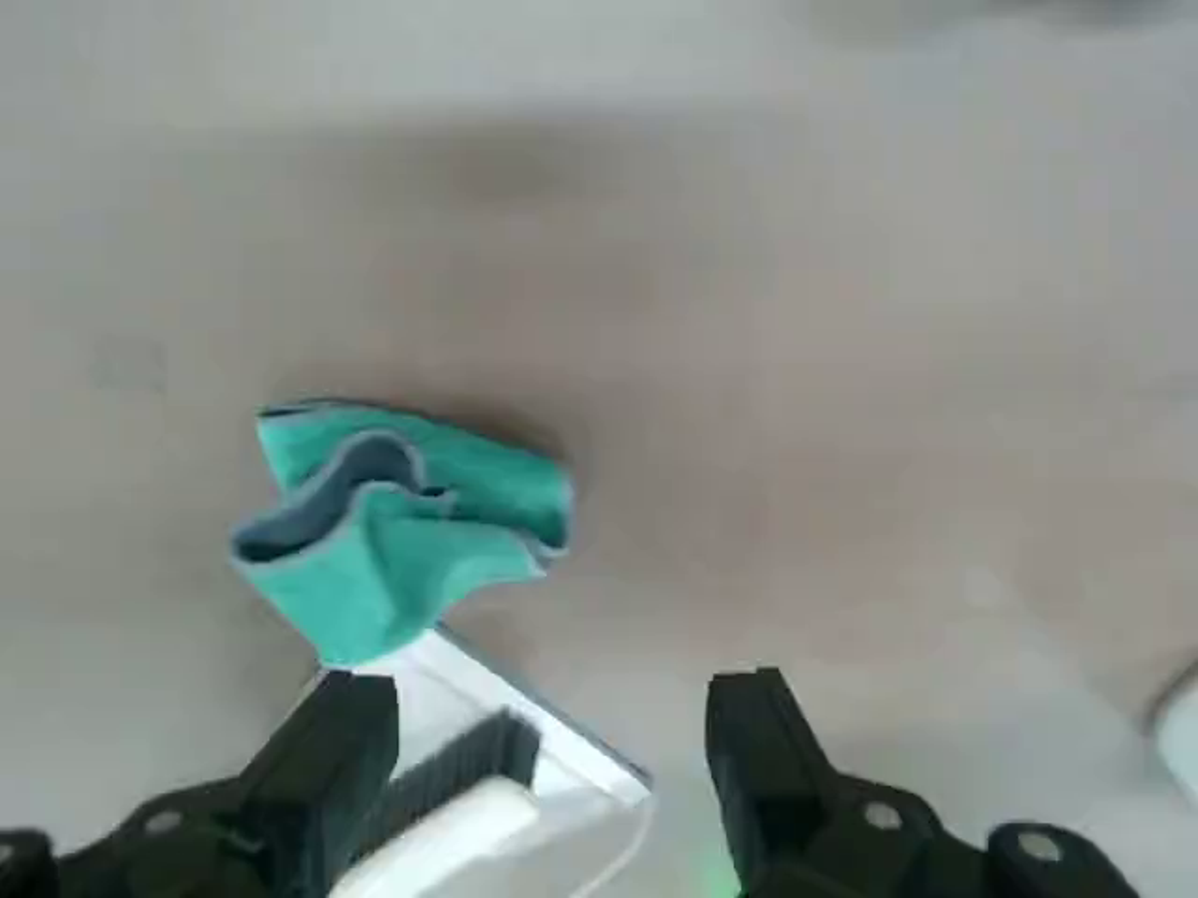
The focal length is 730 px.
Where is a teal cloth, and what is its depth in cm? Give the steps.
Pixel: (405, 513)
Edge pixels: (260, 515), (538, 576)
Apparent size = √((538 - 260)² + (576 - 515)²) = 285 px
Actual size ≈ 11.6 cm
Depth = focal length · actual size / apparent size = 730 · 11.6 / 285 = 29.7 cm
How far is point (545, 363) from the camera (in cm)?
31.2
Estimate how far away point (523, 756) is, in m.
0.398
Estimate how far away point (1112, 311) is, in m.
0.327
